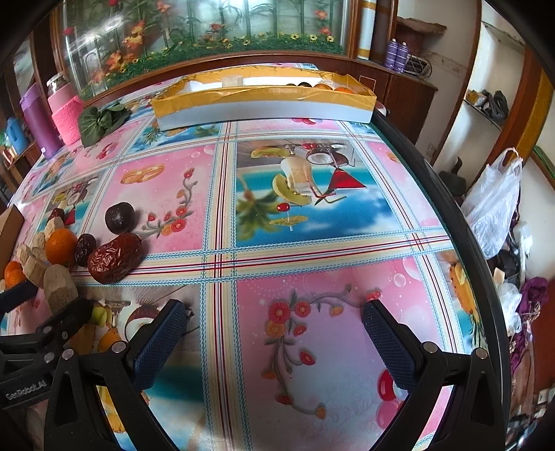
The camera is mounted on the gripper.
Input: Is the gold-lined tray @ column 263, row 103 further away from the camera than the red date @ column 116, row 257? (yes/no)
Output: Yes
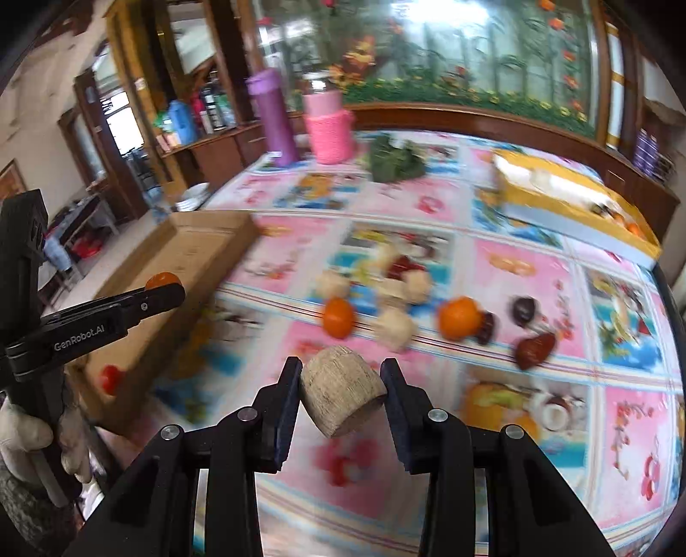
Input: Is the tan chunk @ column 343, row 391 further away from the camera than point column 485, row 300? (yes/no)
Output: No
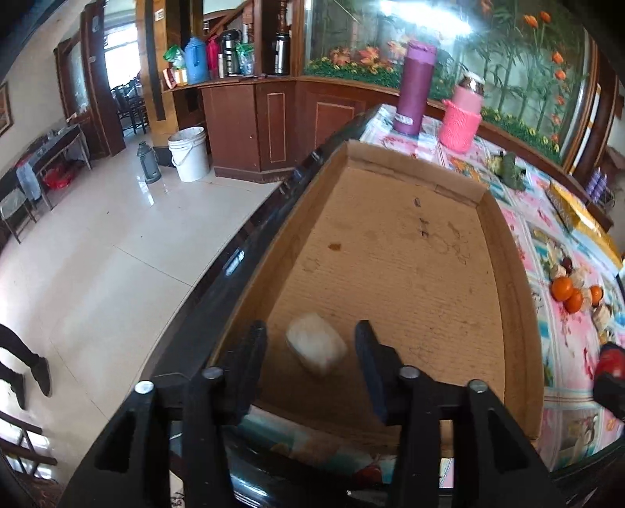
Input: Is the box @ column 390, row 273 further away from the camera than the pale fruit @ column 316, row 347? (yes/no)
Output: Yes
